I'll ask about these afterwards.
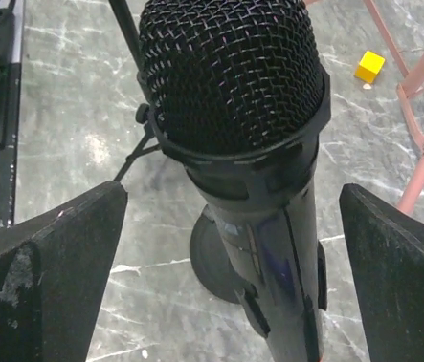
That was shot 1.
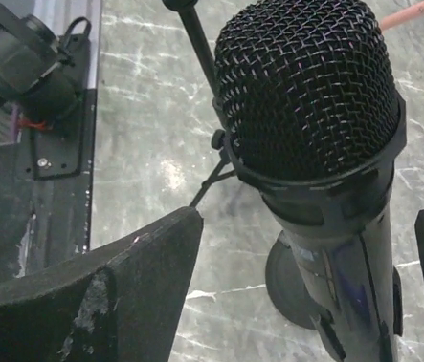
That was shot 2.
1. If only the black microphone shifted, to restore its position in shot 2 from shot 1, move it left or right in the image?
right
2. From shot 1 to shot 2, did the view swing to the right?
no
